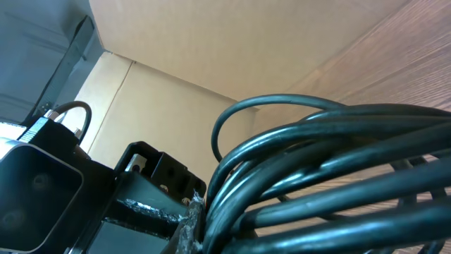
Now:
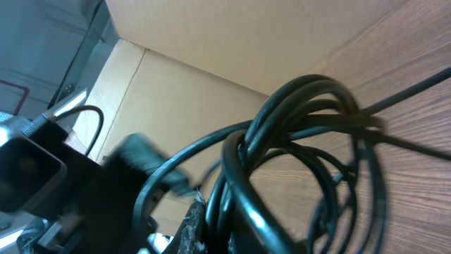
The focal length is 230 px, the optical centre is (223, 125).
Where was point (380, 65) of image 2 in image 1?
[381, 69]
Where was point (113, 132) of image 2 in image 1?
[95, 149]
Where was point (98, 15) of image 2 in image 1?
[80, 32]
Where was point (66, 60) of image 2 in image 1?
[44, 77]
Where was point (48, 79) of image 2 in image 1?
[22, 97]
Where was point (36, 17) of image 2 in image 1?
[12, 34]
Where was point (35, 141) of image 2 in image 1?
moved
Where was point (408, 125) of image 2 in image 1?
hidden
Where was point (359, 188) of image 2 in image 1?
hidden
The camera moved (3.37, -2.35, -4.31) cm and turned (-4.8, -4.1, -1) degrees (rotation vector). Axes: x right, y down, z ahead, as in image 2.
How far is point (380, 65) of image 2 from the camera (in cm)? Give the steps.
Same point in image 1: (381, 69)
Lens distortion: small
Corrected for the turn = (381, 69) rotated by (4.8, 4.1, 1) degrees = (412, 48)
Parallax in x = 412 - 380 = 32 px
Pixels from centre = 412 - 223 = 189 px
Depth = (focal length × move right - pixels from centre × move ahead) / parallax = (230 × 3.37 - 189 × (-4.31)) / 32 = (775.1 - (-814.59)) / 32 = 1589.69 / 32 = 49.7 cm
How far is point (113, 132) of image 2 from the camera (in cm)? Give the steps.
Same point in image 1: (95, 149)
Lens distortion: small
Corrected for the turn = (95, 149) rotated by (4.8, 4.1, 1) degrees = (116, 127)
Parallax in y = 127 - 132 = -5 px, too small to triangulate
Depth by eye ≈ 103.4 cm
